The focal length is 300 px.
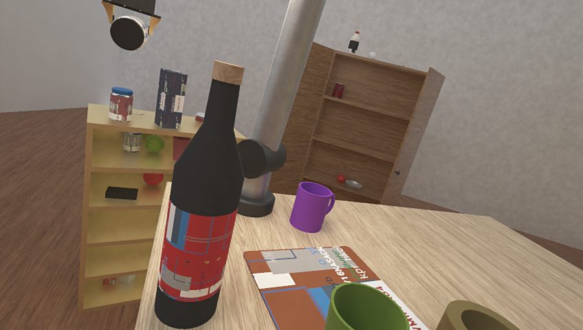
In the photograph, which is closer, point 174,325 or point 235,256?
point 174,325

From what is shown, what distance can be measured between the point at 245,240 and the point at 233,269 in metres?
0.089

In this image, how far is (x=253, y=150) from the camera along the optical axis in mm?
610

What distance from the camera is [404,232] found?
0.770 metres

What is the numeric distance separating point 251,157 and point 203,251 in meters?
0.308

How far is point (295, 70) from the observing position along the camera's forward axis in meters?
0.573

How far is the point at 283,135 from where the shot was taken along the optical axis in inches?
83.61

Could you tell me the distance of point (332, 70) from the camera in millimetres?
2270

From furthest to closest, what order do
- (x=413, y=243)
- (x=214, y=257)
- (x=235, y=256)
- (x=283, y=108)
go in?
(x=413, y=243) > (x=283, y=108) > (x=235, y=256) > (x=214, y=257)

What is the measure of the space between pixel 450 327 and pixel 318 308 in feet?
0.576

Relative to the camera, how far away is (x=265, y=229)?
0.613m

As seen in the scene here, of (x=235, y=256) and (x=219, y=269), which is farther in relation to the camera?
(x=235, y=256)

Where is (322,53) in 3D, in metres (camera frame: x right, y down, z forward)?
(0.209, -0.758, 2.073)

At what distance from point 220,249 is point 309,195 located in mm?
307

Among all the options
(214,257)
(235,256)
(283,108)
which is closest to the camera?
(214,257)

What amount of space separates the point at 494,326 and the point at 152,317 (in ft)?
1.528

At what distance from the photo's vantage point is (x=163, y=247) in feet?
1.115

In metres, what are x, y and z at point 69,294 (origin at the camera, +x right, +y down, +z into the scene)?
(-0.919, 0.537, 1.258)

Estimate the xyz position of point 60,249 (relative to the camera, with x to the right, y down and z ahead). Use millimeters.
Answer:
(-1128, 414, 1479)

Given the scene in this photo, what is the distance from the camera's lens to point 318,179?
2.411 m

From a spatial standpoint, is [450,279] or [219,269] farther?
[450,279]

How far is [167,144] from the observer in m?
1.396

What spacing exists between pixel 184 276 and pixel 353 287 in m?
0.185
